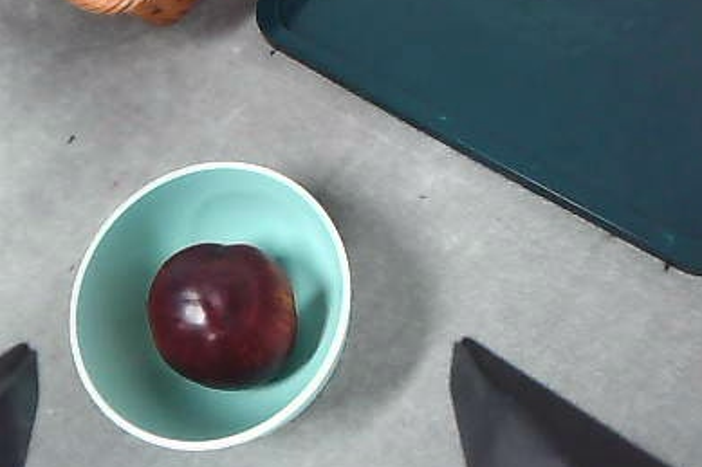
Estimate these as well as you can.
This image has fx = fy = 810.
The forward distance from the fingertips along the gripper's pointing direction to the dark green tray at (x=556, y=40) is 28.0 cm.
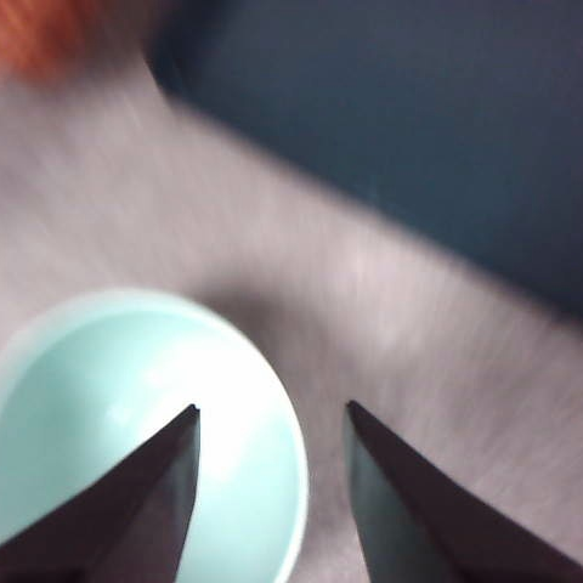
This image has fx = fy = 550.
The forward distance from the fingertips along the gripper's pointing direction to the empty bowl at (x=126, y=424) is 9.7 cm.
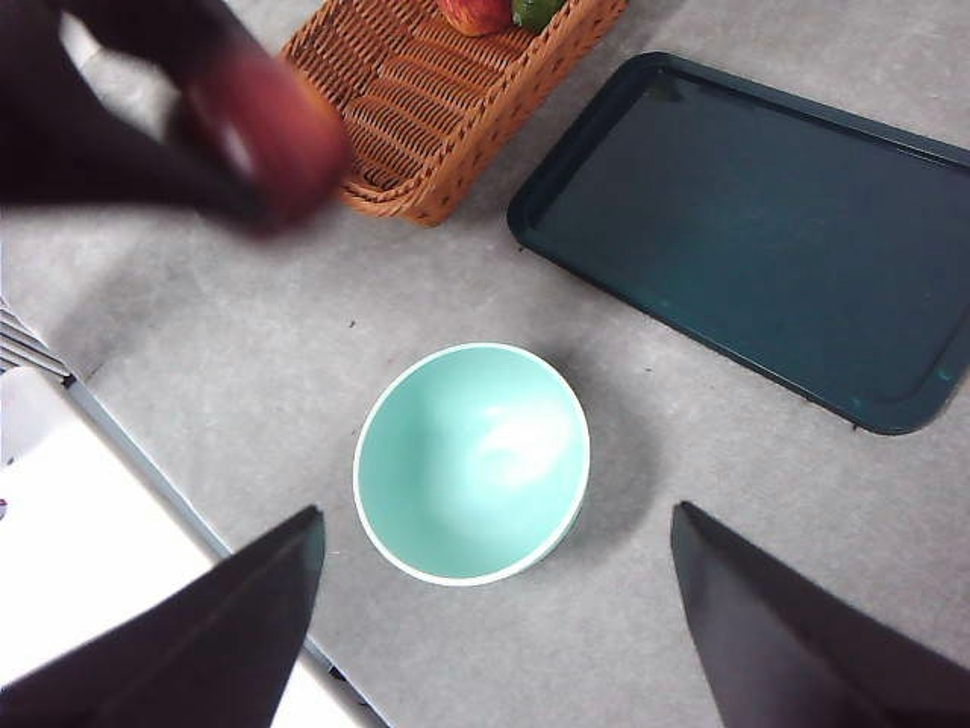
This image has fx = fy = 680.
The forward distance from the fingertips along the gripper's pointing direction to the plum at (x=272, y=125) is 8.2 cm.
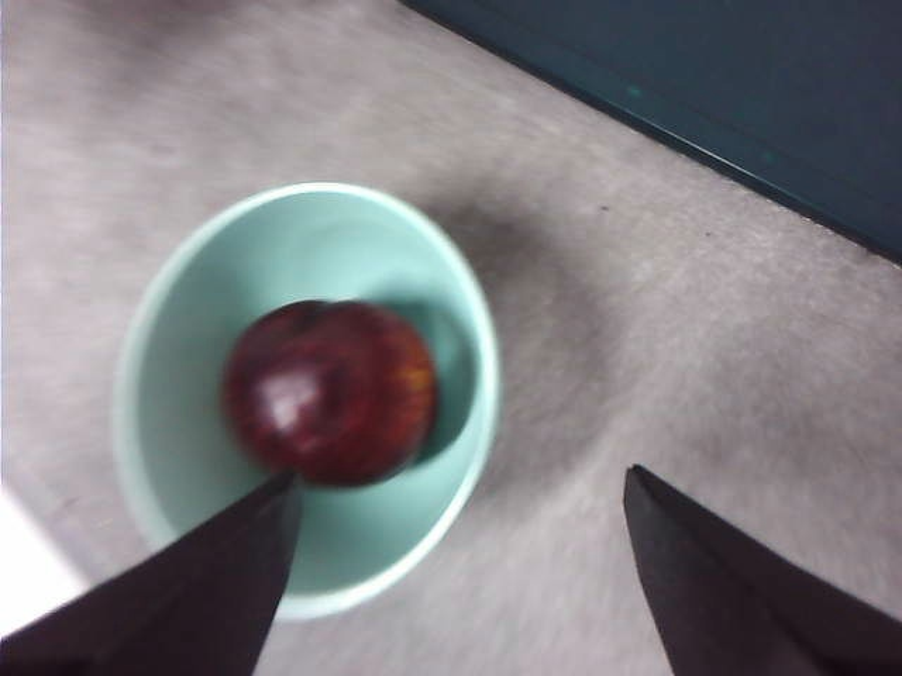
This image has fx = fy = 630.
The forward distance from the fingertips along the gripper's pointing direction to the plum is 5.3 cm.
